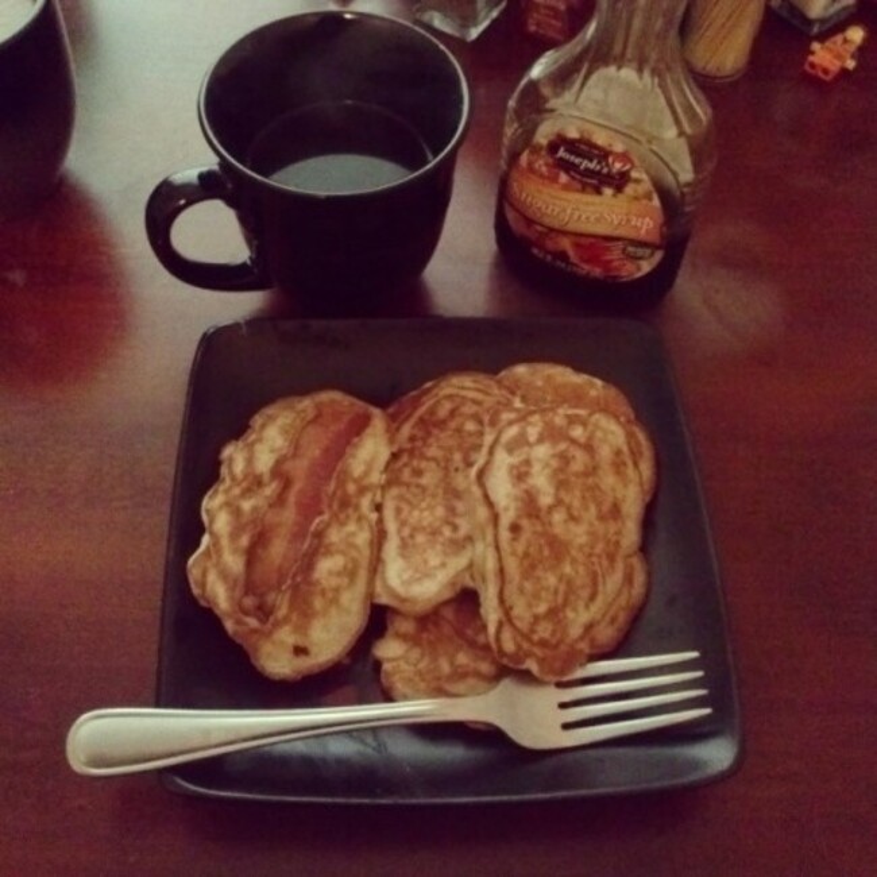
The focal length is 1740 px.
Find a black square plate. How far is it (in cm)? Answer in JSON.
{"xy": [445, 748], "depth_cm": 53.3}
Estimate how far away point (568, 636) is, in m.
0.54
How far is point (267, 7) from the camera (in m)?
0.76
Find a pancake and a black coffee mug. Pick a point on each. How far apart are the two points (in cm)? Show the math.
Pancake: pixel (296, 532), depth ≈ 55.2 cm
Black coffee mug: pixel (324, 154), depth ≈ 64.0 cm
Gap across the image ≈ 13.4 cm
Depth gap = 64.0 - 55.2 = 8.8 cm
Total distance = √(gap across the image² + depth gap²) = √(13.4² + 8.8²) = 16.0 cm
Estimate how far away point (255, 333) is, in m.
0.61
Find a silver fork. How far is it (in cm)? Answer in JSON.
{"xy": [494, 706], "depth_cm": 53.2}
